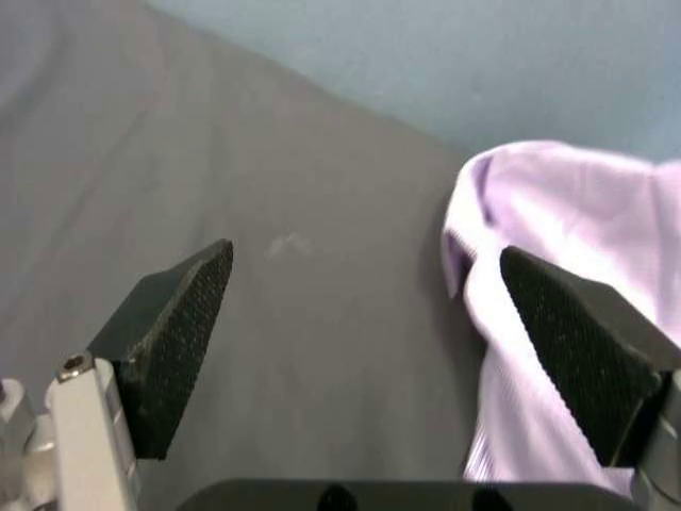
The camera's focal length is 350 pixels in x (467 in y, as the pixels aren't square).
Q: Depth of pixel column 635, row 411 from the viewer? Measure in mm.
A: 74 mm
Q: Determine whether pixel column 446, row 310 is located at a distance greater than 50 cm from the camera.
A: No
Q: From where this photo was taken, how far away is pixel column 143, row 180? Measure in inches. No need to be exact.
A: 9 in
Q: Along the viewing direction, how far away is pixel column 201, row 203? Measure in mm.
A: 235 mm
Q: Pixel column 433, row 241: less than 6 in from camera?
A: No
